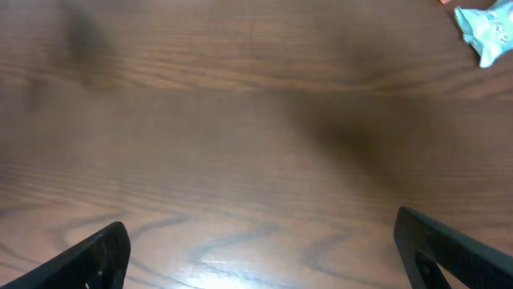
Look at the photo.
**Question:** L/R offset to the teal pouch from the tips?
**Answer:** Right: 28.5 centimeters

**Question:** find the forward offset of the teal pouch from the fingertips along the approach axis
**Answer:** 28.3 centimeters

